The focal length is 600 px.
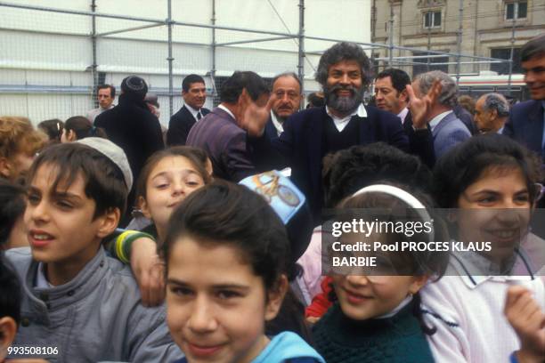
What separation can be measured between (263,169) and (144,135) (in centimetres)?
214

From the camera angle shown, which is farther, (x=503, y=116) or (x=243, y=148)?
(x=503, y=116)

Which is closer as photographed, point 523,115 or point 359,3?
point 523,115

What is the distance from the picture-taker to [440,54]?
10641mm

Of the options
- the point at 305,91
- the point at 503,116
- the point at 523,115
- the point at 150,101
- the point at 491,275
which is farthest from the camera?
the point at 305,91

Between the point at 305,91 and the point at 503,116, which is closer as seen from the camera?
the point at 503,116

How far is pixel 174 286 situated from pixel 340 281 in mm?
503

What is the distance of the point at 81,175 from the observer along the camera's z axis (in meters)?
1.74

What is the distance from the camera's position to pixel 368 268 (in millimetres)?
1531

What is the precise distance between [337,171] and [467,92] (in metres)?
14.6

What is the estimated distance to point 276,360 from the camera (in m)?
1.28

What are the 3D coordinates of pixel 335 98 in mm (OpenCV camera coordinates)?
(345, -458, 3314)

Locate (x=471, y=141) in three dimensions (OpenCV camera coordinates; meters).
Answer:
(0.61, -0.13, 1.86)

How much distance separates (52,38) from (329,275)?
763cm

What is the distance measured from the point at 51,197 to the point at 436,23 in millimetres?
30463

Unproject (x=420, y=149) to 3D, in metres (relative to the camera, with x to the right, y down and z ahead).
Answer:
(0.75, -0.16, 3.06)

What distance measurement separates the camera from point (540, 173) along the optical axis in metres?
2.03

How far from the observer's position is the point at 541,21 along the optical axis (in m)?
27.4

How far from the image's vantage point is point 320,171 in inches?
124

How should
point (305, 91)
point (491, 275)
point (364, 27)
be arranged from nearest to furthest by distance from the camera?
point (491, 275), point (305, 91), point (364, 27)

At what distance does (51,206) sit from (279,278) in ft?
2.35

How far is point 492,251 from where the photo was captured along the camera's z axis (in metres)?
1.66

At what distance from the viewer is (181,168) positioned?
211 cm
